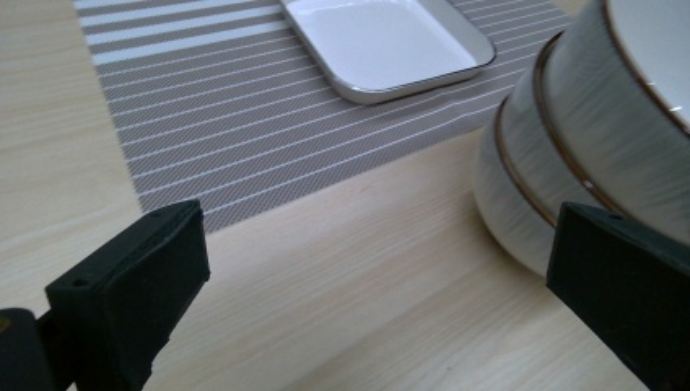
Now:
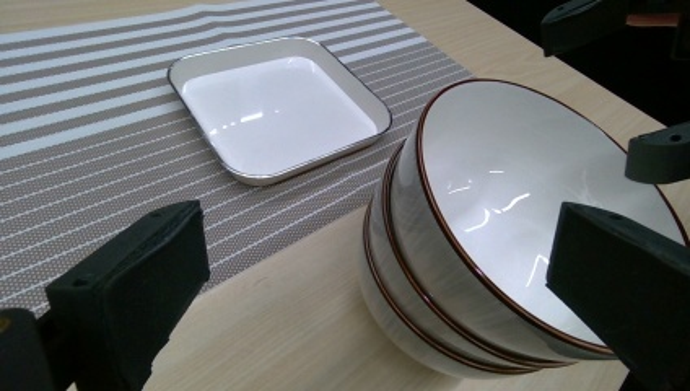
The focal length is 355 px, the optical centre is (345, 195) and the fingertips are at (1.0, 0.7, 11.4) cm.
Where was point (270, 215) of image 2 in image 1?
[375, 131]
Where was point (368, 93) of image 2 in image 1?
[471, 27]
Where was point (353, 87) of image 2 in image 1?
[454, 21]
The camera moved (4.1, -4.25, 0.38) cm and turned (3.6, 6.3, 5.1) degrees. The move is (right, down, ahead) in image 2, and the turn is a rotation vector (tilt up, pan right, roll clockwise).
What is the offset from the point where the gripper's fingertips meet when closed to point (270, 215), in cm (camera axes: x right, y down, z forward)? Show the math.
Same point in image 1: (375, 131)
Lens distortion: small
Corrected for the turn = (375, 131) rotated by (-3.6, -6.3, -5.1) degrees = (331, 153)
Parallax in y = 153 - 215 = -62 px
Pixels from centre = 153 - 195 = -42 px
Depth = (focal length * move down - pixels from centre * move ahead) / parallax = (355 * (-4.25) - (-42) * 0.38) / (-62) = (-1508.75 - (-15.96)) / (-62) = -1492.79 / (-62) = 24.1 cm
Right of the camera = (x - centre x) * depth / focal length = (270 - 345) * 24.1 / 355 = -5.1 cm
Down from the camera = (y - centre y) * depth / focal length = (215 - 195) * 24.1 / 355 = 1.4 cm
From the fingertips = (right, down, depth) - fingertips = (-5.1, 1.4, 24.1) - (1.0, 0.7, 11.4) = (-6.1, 0.7, 12.7) cm
Between the fingers? no
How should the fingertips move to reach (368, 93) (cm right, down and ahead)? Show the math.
Same point in image 1: (471, 27)
Lens distortion: small
Corrected for the turn = (471, 27) rotated by (-3.6, -6.3, -5.1) degrees = (412, 50)
Parallax in x = 412 - 368 = 44 px
Pixels from centre = 412 - 345 = 67 px
Depth = (focal length * move right - pixels from centre * move ahead) / parallax = (355 * 4.1 - 67 * 0.38) / 44 = (1455.5 - 25.46) / 44 = 1430.04 / 44 = 32.5 cm
Right of the camera = (x - centre x) * depth / focal length = (368 - 345) * 32.5 / 355 = 2.1 cm
Down from the camera = (y - centre y) * depth / focal length = (93 - 195) * 32.5 / 355 = -9.3 cm
From the fingertips = (right, down, depth) - fingertips = (2.1, -9.3, 32.5) - (1.0, 0.7, 11.4) = (1.1, -10.0, 21.1) cm
Between the fingers? no
